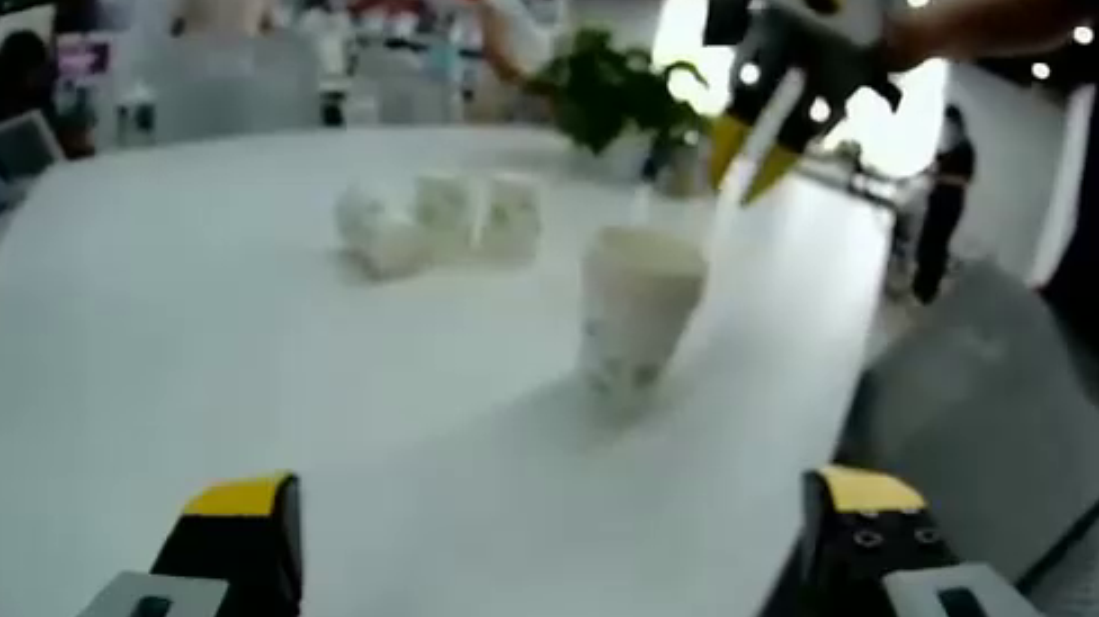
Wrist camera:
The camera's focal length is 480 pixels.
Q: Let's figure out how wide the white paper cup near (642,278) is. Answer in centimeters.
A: That'd be about 5.8 cm.
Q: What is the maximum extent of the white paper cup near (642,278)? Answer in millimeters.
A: It comes to about 110 mm.
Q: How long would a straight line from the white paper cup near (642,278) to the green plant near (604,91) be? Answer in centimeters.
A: Looks like 68.3 cm.
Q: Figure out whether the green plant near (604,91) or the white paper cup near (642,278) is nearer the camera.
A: That's the white paper cup.
